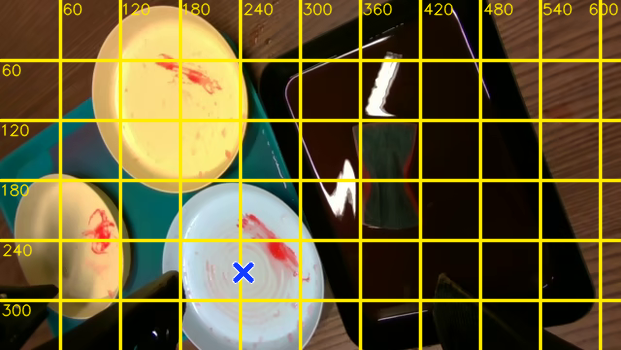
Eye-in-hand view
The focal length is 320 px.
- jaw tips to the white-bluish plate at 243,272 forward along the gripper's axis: 18.6 cm.
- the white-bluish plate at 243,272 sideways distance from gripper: 6.9 cm to the left.
